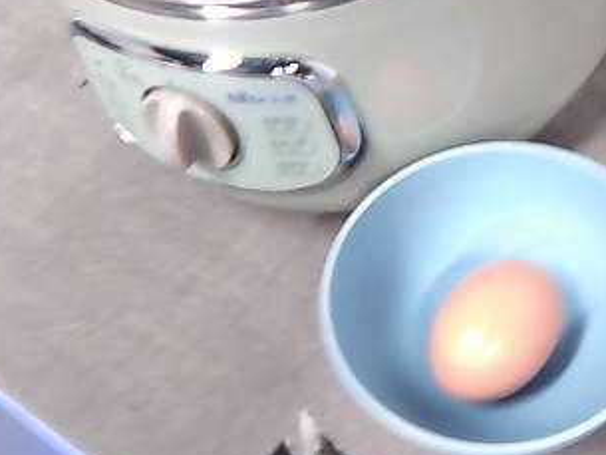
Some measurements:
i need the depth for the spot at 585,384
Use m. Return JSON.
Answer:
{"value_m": 0.318}
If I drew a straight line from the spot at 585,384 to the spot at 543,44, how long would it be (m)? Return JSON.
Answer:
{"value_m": 0.126}
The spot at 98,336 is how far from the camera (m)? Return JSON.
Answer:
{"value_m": 0.402}
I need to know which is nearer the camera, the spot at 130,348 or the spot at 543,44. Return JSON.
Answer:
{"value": "spot at 543,44"}
